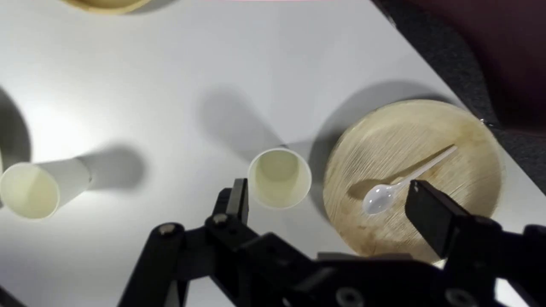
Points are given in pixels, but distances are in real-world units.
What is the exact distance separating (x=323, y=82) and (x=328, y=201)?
169 mm

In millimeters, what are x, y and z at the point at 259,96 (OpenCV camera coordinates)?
(-14, -81, 416)

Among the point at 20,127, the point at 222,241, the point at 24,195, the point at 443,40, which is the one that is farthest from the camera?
the point at 443,40

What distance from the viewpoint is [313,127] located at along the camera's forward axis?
42.1 cm

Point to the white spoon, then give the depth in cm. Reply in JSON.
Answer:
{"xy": [385, 194], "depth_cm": 43.4}

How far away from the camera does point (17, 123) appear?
1.425 feet

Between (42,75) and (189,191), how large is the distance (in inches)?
10.50

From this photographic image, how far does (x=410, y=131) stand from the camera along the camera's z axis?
1.365 ft

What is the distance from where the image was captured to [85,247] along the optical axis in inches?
18.58

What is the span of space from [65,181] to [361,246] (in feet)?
1.37

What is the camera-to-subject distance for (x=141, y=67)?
1.354 feet

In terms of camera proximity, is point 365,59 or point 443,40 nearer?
point 365,59

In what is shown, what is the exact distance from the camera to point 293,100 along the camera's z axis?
0.41m

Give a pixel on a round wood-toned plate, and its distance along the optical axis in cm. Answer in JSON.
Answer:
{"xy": [414, 123], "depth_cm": 41.3}

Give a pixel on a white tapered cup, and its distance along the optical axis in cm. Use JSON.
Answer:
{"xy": [280, 179], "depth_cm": 43.4}

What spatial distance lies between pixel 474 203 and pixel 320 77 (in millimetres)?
290

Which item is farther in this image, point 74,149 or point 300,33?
point 74,149

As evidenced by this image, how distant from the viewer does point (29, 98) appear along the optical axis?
0.43 meters

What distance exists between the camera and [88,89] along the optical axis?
1.382 ft

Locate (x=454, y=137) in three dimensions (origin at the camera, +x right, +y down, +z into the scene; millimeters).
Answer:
(262, -21, 411)
